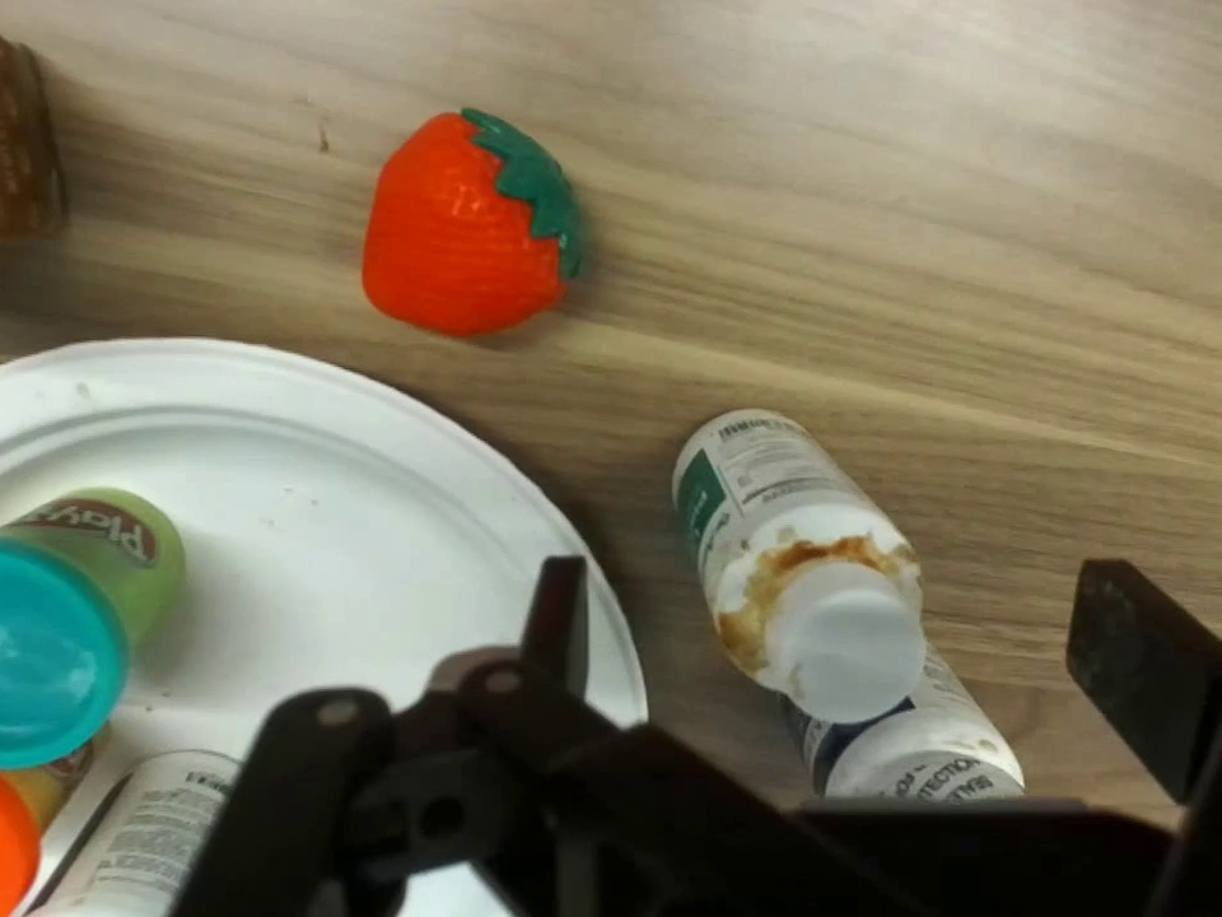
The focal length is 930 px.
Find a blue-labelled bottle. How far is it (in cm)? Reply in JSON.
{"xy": [922, 738], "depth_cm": 20.7}
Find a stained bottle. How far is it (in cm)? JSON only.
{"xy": [801, 554], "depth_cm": 17.6}
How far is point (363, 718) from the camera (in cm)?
10.6
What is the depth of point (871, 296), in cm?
24.1
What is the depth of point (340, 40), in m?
0.21
